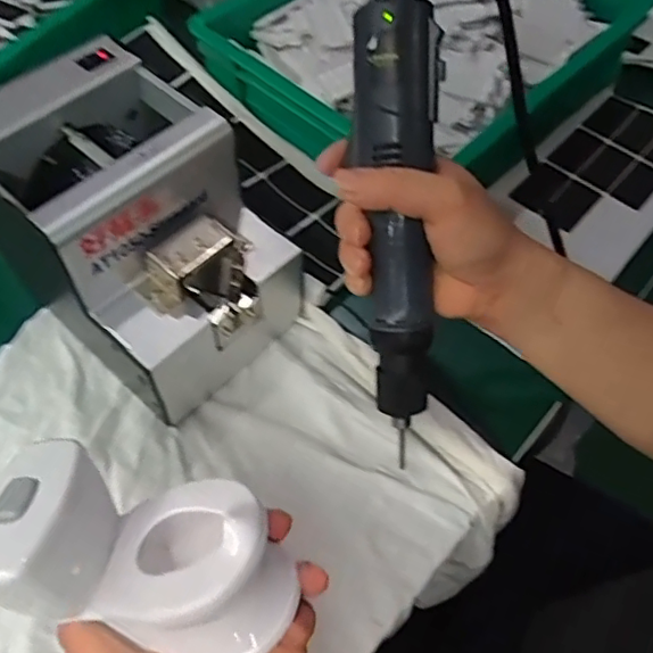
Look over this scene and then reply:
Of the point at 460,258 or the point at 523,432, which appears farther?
the point at 523,432

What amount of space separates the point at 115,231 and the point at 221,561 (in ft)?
0.626

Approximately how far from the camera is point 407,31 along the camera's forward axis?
33.1cm

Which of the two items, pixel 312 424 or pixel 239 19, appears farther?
pixel 239 19

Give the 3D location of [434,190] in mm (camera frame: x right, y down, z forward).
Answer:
(56, -71, 336)

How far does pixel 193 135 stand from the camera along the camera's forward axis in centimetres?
36.8

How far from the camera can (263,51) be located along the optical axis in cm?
54.8

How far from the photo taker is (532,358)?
0.386 metres

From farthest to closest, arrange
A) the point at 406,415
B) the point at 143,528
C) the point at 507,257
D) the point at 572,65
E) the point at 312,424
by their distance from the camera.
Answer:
the point at 572,65 → the point at 312,424 → the point at 406,415 → the point at 507,257 → the point at 143,528

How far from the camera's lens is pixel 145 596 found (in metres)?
0.248

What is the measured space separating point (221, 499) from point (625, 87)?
58.8 centimetres

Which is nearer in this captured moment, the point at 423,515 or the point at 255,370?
the point at 423,515

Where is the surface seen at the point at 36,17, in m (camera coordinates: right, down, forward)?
(-0.270, -0.288, 0.603)

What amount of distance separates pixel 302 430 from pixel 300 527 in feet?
0.219

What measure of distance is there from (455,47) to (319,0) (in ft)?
0.396

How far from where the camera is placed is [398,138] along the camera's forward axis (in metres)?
0.342

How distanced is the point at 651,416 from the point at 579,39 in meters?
0.346

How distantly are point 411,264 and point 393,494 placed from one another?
14.6cm

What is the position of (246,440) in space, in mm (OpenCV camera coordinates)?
(-52, 75, 420)

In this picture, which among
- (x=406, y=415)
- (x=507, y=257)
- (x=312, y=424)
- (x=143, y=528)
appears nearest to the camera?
(x=143, y=528)

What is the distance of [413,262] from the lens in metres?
0.360

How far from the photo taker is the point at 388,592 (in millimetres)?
375

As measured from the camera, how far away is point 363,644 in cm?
36.2
